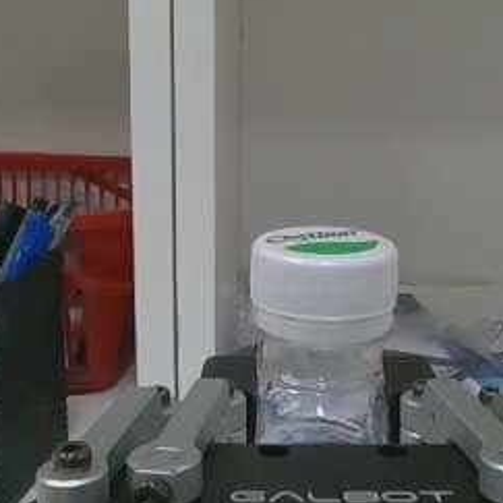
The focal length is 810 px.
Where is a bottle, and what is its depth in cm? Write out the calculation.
Position in the image: (321, 280)
Opposite edges: (259, 334), (386, 334)
Apparent size = 386 - 259 = 127 px
Actual size ≈ 2.7 cm
Distance = focal length · actual size / apparent size = 810 · 2.7 / 127 = 17.2 cm
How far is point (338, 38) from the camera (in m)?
0.59
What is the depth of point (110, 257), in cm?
45.3
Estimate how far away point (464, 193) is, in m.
0.62
